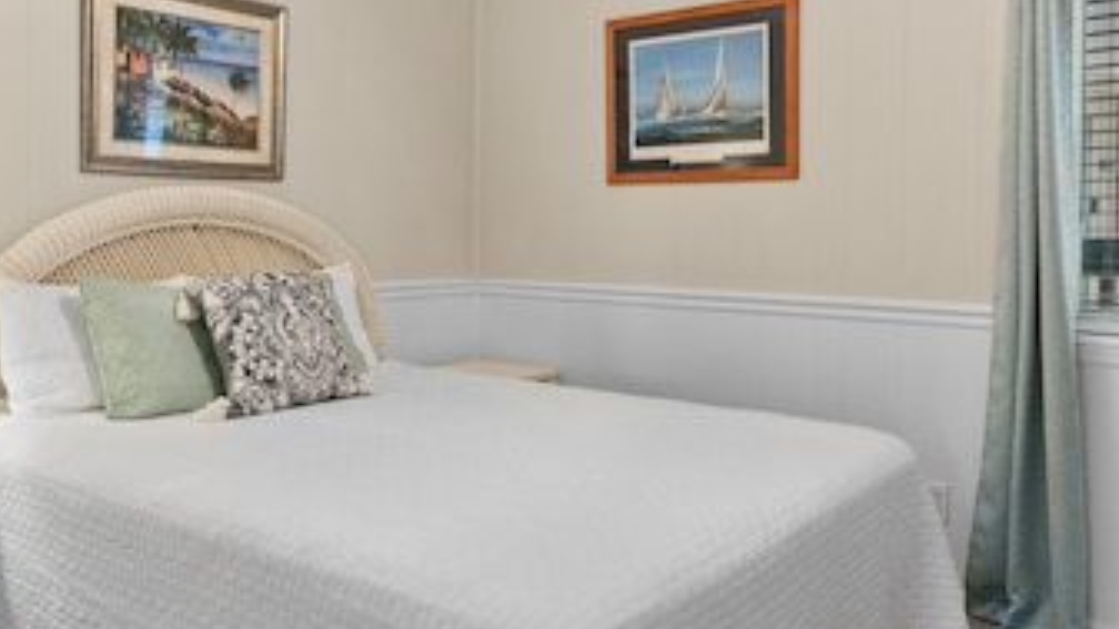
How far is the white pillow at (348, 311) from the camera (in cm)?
352.3
